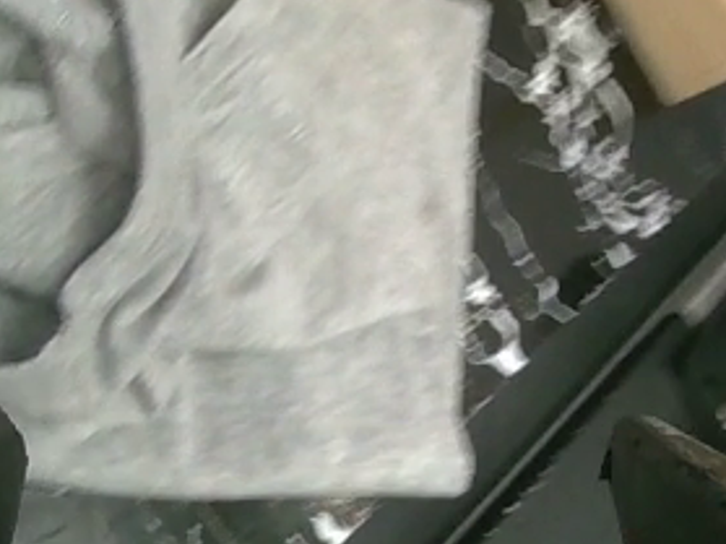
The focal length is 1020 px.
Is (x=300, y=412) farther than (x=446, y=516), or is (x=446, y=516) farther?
(x=446, y=516)

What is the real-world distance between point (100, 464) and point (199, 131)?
0.325 ft

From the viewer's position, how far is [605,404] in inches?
16.57

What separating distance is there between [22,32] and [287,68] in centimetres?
14.7

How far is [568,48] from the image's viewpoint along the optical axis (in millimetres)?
462

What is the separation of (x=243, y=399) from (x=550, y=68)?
8.72 inches

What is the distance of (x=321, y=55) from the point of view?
379mm

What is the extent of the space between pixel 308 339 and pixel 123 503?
0.255 feet

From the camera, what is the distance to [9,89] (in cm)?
24.0

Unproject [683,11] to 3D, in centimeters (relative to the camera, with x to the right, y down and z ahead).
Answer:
(14.4, -11.7, 46.4)

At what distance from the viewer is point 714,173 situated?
0.501 meters

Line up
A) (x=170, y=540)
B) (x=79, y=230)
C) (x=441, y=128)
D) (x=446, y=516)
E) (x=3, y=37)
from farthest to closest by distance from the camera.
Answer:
(x=441, y=128) > (x=446, y=516) > (x=170, y=540) > (x=79, y=230) > (x=3, y=37)

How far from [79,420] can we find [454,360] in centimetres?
15.8

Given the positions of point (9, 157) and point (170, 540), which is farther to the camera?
point (170, 540)

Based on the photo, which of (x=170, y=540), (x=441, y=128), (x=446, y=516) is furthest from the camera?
(x=441, y=128)

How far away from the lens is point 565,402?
415 mm

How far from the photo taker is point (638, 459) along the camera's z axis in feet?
0.463

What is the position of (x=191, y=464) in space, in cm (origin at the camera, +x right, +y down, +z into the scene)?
(-5.2, 5.8, 30.4)

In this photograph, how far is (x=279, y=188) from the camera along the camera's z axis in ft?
1.010

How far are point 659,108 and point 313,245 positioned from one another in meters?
0.225

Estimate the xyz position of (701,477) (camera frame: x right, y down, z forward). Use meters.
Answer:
(0.040, 0.024, 0.120)

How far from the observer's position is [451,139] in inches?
15.93

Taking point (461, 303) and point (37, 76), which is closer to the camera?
point (37, 76)
